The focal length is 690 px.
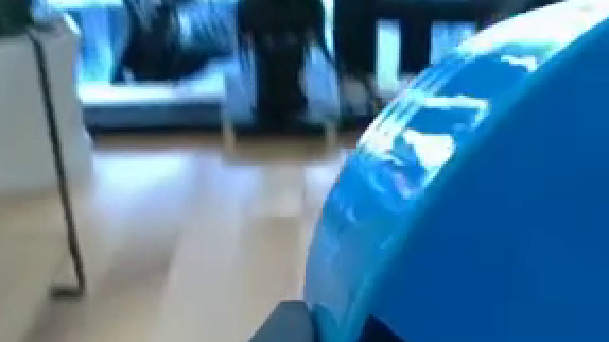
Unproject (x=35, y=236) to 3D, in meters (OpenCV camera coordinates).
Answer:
(-0.188, 0.046, 0.461)

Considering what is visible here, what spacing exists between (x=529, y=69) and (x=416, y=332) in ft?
0.20

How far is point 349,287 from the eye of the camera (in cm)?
8.7

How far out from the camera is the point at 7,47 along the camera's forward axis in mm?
550

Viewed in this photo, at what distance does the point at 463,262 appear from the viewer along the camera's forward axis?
0.13m

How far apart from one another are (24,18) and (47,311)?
27.8cm

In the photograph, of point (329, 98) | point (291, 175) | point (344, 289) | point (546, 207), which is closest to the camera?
point (344, 289)

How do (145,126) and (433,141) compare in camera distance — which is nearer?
(433,141)

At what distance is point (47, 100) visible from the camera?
48.2cm

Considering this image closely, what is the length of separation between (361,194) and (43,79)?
1.449ft

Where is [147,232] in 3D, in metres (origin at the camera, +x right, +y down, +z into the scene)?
(-0.128, 0.050, 0.546)

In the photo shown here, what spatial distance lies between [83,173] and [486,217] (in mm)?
572

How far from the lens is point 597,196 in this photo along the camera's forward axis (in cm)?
13.9

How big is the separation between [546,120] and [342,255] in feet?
0.17

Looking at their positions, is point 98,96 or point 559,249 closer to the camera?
point 559,249

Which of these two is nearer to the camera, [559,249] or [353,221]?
[353,221]

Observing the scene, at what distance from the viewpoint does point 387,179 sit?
0.322 feet

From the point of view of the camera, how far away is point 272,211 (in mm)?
582

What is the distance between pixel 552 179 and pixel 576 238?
0.052 feet

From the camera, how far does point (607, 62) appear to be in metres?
0.12

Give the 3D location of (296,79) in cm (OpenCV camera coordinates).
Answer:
(-1.1, -9.3, 71.8)

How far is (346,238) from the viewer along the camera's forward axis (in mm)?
99

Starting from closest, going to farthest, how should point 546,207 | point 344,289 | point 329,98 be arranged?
1. point 344,289
2. point 546,207
3. point 329,98
